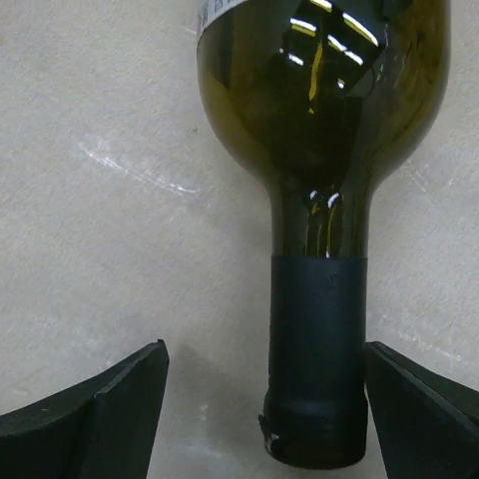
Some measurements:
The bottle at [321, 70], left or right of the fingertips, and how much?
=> 15 mm to the right.
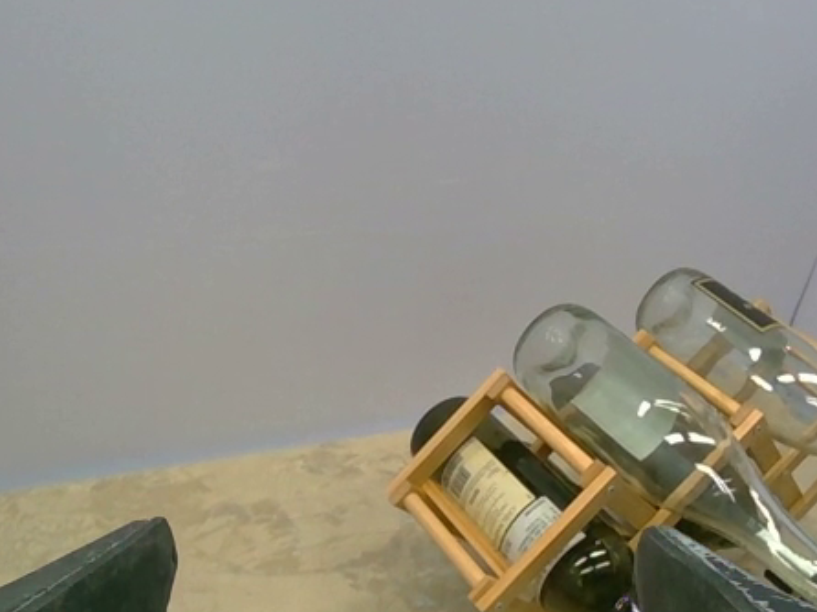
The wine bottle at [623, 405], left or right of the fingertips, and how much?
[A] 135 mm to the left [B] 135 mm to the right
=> [B] 135 mm to the right
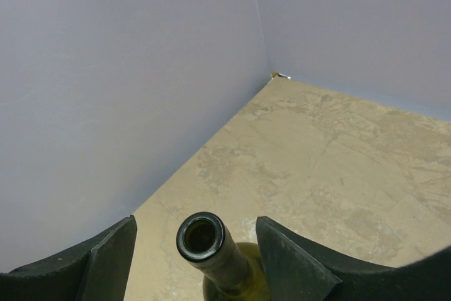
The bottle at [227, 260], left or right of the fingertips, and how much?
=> 18 mm to the right.
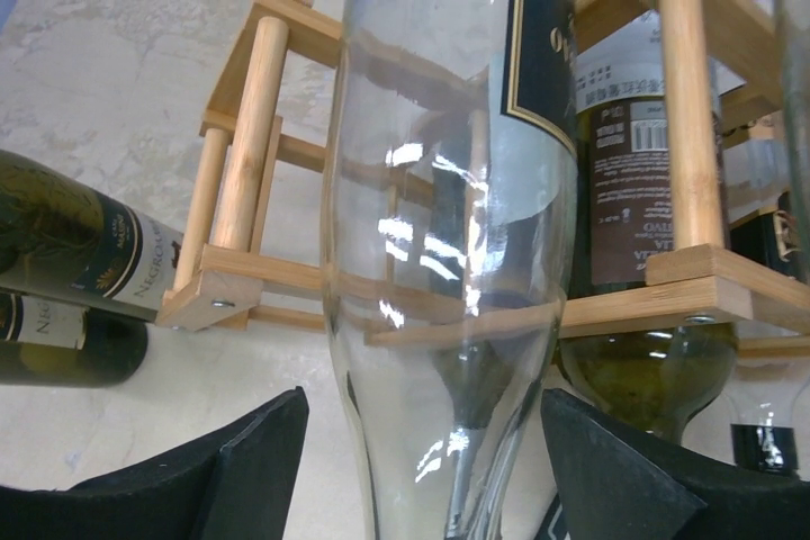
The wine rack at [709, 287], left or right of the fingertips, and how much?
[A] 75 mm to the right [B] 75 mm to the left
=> [A] 75 mm to the right
